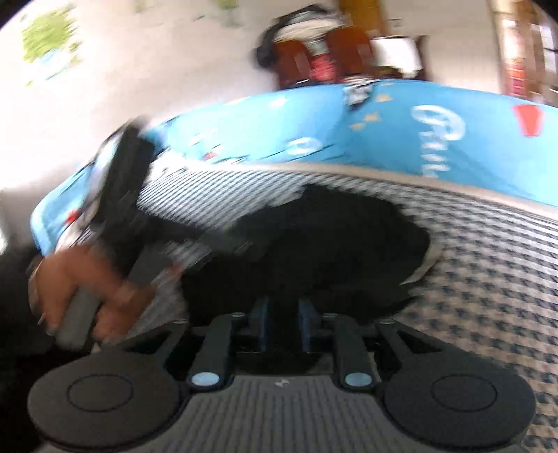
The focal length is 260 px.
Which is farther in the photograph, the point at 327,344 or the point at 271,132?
the point at 271,132

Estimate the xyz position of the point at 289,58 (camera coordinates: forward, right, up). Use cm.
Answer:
(143.0, 5.5, 123.3)

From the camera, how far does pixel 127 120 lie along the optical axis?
3.422ft

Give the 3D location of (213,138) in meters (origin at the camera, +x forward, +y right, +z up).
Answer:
(0.709, -0.198, 0.305)

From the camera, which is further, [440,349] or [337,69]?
[337,69]

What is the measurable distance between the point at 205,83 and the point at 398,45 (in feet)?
4.413

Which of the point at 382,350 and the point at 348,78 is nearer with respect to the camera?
the point at 382,350

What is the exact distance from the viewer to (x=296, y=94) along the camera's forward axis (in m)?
0.500

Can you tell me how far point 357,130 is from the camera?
1.445 feet

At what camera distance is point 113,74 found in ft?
2.912

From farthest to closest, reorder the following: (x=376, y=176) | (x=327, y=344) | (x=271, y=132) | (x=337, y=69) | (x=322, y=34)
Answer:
(x=337, y=69) > (x=322, y=34) > (x=271, y=132) > (x=376, y=176) > (x=327, y=344)

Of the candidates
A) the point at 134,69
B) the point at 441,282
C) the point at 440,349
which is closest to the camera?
the point at 440,349

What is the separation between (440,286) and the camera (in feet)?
0.764

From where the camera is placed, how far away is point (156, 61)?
41.05 inches

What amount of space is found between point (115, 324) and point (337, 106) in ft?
1.621

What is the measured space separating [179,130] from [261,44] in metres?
1.155

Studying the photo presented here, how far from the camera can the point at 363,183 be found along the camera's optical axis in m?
0.425

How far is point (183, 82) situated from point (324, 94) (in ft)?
3.900

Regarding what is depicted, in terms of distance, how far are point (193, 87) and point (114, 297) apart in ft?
5.017

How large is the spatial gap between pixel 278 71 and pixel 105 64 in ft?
3.822

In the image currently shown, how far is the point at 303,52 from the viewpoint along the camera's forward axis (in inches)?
54.70

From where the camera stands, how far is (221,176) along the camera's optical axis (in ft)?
2.022

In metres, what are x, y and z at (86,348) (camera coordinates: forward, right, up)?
(0.147, -0.151, -0.083)
